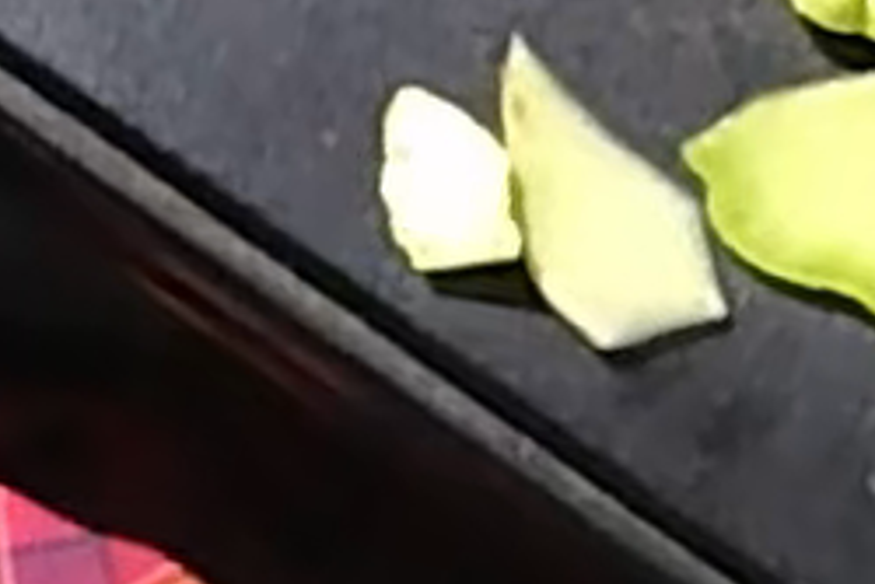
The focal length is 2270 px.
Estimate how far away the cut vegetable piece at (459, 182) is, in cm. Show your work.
Opposite edges: (427, 90), (429, 278)
True span ~ 2.9 cm
Span in pixels = sqrt((429 - 427)**2 + (278 - 90)**2) = 188 px
Distance from the camera = focal length * true span / span in pixels = 2270 * 2.9 / 188 = 35.0 cm
